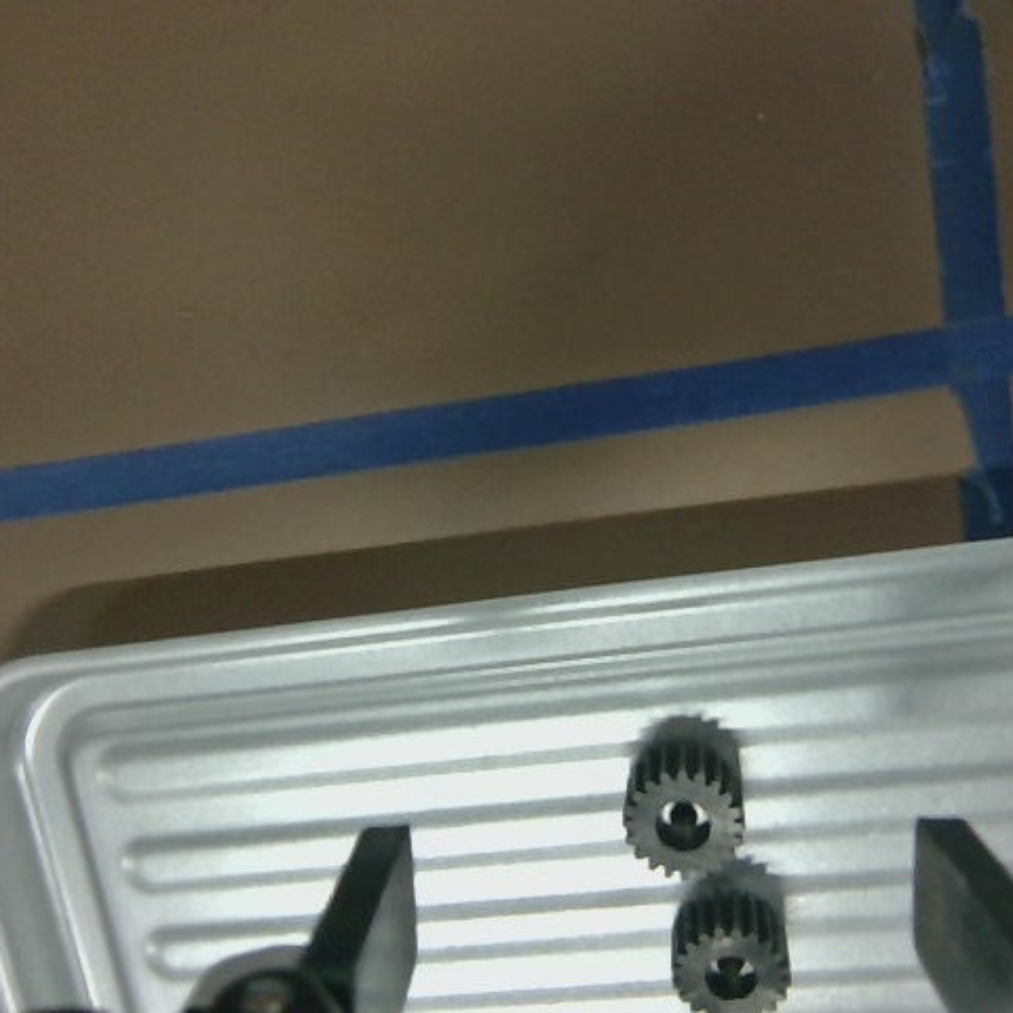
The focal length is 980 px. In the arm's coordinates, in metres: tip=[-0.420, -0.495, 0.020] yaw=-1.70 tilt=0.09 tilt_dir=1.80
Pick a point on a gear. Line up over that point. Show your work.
Gear: at (682, 800)
Spot straight below the gripper: (660, 820)
Gap right in the picture ≈ 0.005 m
Gap up in the picture ≈ 0.004 m
Picture right, in the arm's axes = (cos(yaw), sin(yaw)) = (cos(-1.70), sin(-1.70)) = (-0.129, -0.992)
Picture up, in the arm's axes = (-sin(yaw), cos(yaw)) = (0.992, -0.129)
Move = gap right · picture right + gap up · picture up = 0.005 · (-0.129, -0.992) + 0.004 · (0.992, -0.129) = (0.003, -0.005) m
Target = tip + move = (-0.420, -0.495) + (0.003, -0.005) = (-0.417, -0.500) m
Length of the move = √(0.003² + (-0.005)²) = 0.006 m
Already lined up (within 0.02 m)? 0.006 < 0.02, so yes
